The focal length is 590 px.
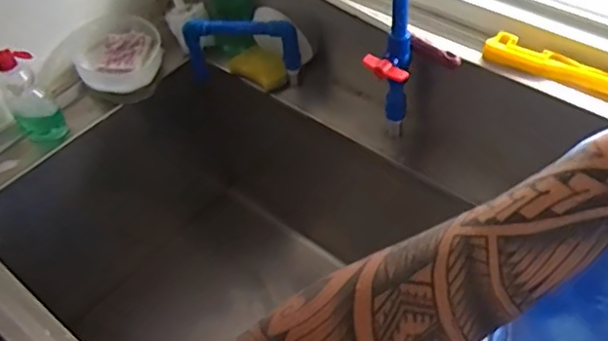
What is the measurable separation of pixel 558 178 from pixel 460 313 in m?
0.084

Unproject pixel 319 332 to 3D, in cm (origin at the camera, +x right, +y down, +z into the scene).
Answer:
(0.8, 8.6, 31.1)

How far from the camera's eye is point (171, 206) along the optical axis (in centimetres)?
115.8

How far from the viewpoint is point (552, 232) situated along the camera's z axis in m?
0.286

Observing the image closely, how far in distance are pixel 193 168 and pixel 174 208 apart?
9.1cm

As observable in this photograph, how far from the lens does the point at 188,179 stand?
1151mm

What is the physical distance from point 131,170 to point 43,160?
0.589ft

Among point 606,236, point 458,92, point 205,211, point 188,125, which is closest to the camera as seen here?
point 606,236

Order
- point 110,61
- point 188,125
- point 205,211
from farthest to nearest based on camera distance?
point 205,211 → point 188,125 → point 110,61

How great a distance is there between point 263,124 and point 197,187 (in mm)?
183

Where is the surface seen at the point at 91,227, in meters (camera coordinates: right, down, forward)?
(-0.374, 0.101, 1.048)

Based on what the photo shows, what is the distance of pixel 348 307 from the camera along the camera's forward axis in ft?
1.021

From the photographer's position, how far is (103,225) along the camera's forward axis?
106.9 centimetres

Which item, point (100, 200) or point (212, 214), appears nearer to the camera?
point (100, 200)

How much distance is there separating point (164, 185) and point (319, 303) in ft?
2.791

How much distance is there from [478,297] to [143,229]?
3.043 feet

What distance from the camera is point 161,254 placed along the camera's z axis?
1.184m

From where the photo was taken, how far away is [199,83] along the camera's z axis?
1012 mm

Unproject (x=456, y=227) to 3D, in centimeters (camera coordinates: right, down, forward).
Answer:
(8.0, 3.0, 30.6)

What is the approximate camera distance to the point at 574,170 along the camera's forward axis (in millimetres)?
283

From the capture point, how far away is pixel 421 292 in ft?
0.984

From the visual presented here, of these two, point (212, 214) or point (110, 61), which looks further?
point (212, 214)
